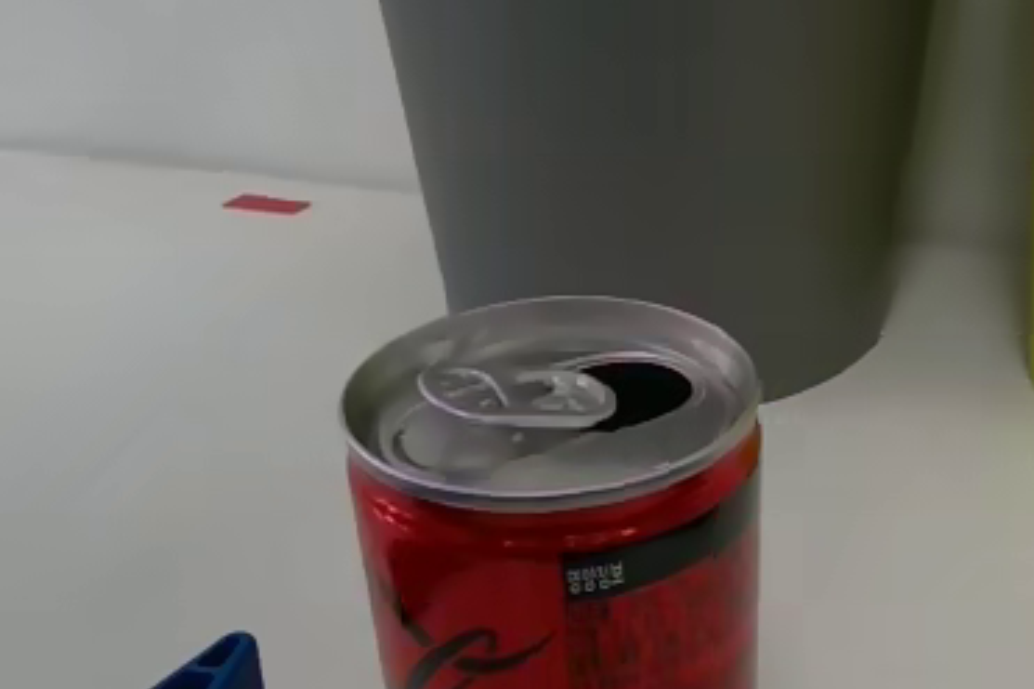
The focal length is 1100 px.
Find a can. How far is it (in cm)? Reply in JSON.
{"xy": [558, 562], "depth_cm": 11.8}
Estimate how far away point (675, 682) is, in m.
0.131
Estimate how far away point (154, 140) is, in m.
0.607
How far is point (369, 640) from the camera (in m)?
0.248
